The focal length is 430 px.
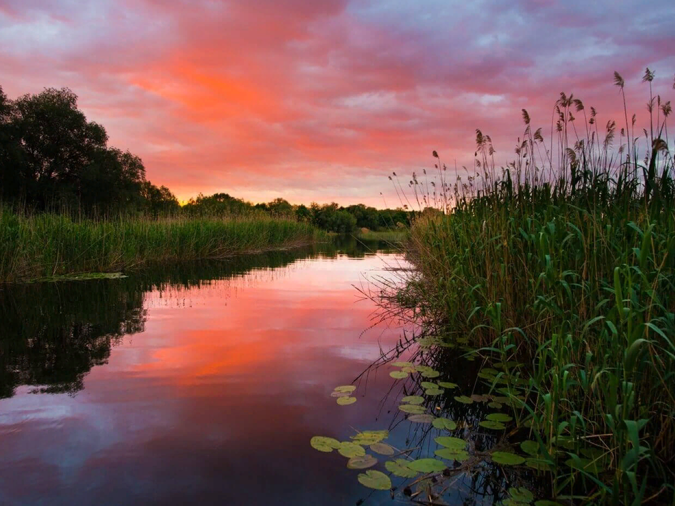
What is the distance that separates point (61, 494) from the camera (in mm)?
2046

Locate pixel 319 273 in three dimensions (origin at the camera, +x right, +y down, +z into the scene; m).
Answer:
(-0.52, 0.57, 11.86)

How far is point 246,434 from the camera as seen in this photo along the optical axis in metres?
2.67

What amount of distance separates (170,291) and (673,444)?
7826 mm

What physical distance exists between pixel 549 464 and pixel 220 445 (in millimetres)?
1788

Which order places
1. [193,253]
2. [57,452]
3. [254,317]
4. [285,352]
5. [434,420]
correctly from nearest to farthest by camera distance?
[57,452] → [434,420] → [285,352] → [254,317] → [193,253]

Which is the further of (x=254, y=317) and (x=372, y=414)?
(x=254, y=317)

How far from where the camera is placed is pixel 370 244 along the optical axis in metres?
33.3

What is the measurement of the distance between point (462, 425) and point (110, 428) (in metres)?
2.30

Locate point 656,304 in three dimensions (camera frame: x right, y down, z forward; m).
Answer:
(1.68, 0.27, 2.27)

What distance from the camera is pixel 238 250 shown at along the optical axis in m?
18.4

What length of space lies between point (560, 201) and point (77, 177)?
3397cm

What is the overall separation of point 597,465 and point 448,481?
28.9 inches

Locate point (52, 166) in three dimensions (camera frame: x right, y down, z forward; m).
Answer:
(-20.29, -6.13, 30.41)

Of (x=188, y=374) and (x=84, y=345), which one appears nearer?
(x=188, y=374)

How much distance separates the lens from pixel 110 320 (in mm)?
5700

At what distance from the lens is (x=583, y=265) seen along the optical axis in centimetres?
289

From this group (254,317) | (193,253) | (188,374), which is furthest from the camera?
(193,253)

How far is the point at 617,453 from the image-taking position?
2138 mm

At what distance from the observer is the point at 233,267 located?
43.4 ft

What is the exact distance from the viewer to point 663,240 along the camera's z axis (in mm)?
2349

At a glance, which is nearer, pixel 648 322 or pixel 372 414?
pixel 648 322

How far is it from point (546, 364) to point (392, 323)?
258cm
